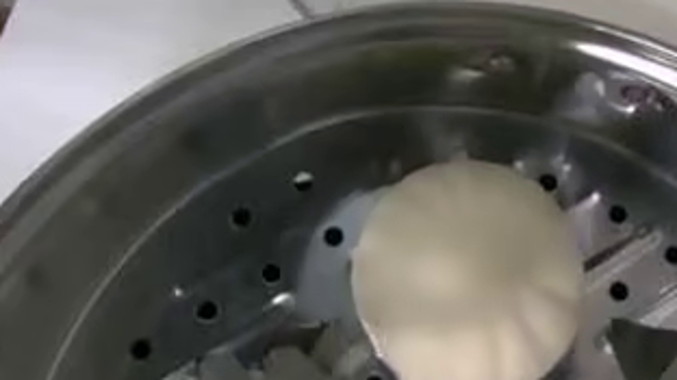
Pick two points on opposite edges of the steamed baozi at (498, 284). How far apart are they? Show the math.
Actual size ≈ 7.6 cm
Edge pixels: (349, 264), (581, 295)
Size in pixels = √((581 − 349)² + (295 − 264)²) = 234 px
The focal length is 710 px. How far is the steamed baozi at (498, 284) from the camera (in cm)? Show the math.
Depth = focal length × actual size ÷ size in pixels = 710 × 7.6 ÷ 234 = 23.1 cm
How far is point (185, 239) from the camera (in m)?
0.246
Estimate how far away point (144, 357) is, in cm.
24.3
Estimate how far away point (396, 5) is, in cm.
20.1
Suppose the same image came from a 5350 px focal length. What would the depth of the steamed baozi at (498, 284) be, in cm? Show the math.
Depth = focal length × actual size ÷ size in pixels = 5350 × 7.6 ÷ 234 = 173.8 cm
